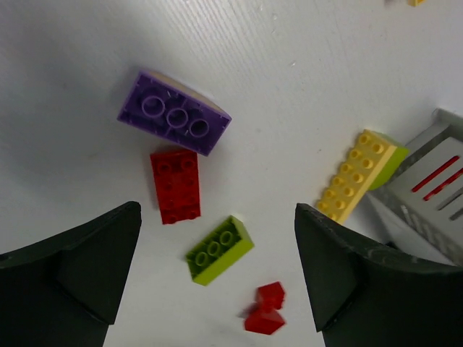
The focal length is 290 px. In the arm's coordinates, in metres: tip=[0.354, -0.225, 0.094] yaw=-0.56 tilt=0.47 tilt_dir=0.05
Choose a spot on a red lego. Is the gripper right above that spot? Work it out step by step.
Red lego: at (174, 168)
Going straight down, the gripper lands at: (185, 154)
Error right in the image: about -0.009 m
Error up in the image: about -0.010 m
Image right, in the arm's axes = (cos(yaw), sin(yaw)) = (cos(-0.56), sin(-0.56)) = (0.847, -0.531)
Image up, in the arm's axes = (-sin(yaw), cos(yaw)) = (0.531, 0.847)
Move = error right * image right + error up * image up = -0.009 * (0.847, -0.531) + (-0.010) * (0.531, 0.847) = (-0.013, -0.004) m
Goal = tip + move = (0.354, -0.225) + (-0.013, -0.004) = (0.341, -0.229) m
Length of the move = sqrt((-0.013)^2 + (-0.004)^2) = 0.014 m
Lined up (within 0.02 m)? 0.014 < 0.02, so yes
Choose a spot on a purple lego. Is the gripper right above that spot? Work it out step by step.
Purple lego: at (161, 108)
Going straight down, the gripper lands at: (185, 154)
Error right in the image: about -0.012 m
Error up in the image: about 0.035 m
Image right, in the arm's axes = (cos(yaw), sin(yaw)) = (cos(-0.56), sin(-0.56)) = (0.847, -0.531)
Image up, in the arm's axes = (-sin(yaw), cos(yaw)) = (0.531, 0.847)
Move = error right * image right + error up * image up = -0.012 * (0.847, -0.531) + 0.035 * (0.531, 0.847) = (0.008, 0.036) m
Goal = tip + move = (0.354, -0.225) + (0.008, 0.036) = (0.362, -0.189) m
Length of the move = sqrt(0.008^2 + 0.036^2) = 0.037 m
Lined up (within 0.02 m)? 0.037 >= 0.02, so no
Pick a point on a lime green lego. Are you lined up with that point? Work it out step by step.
Lime green lego: at (228, 242)
Going straight down, the gripper lands at: (185, 154)
Error right in the image: about 0.030 m
Error up in the image: about -0.098 m
Image right, in the arm's axes = (cos(yaw), sin(yaw)) = (cos(-0.56), sin(-0.56)) = (0.847, -0.531)
Image up, in the arm's axes = (-sin(yaw), cos(yaw)) = (0.531, 0.847)
Move = error right * image right + error up * image up = 0.030 * (0.847, -0.531) + (-0.098) * (0.531, 0.847) = (-0.027, -0.099) m
Goal = tip + move = (0.354, -0.225) + (-0.027, -0.099) = (0.327, -0.324) m
Length of the move = sqrt((-0.027)^2 + (-0.099)^2) = 0.103 m
Lined up (within 0.02 m)? 0.103 >= 0.02, so no
